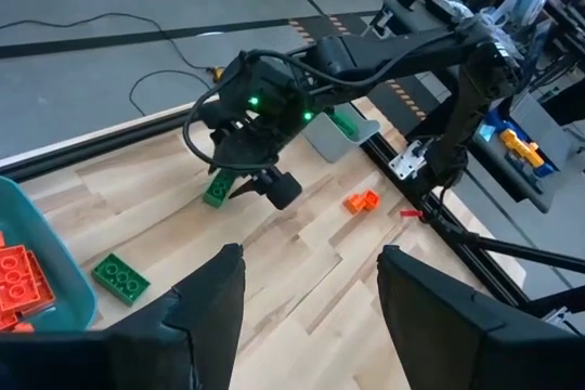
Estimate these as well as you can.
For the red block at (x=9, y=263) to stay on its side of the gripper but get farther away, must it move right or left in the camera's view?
left
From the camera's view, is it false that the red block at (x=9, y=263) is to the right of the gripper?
yes
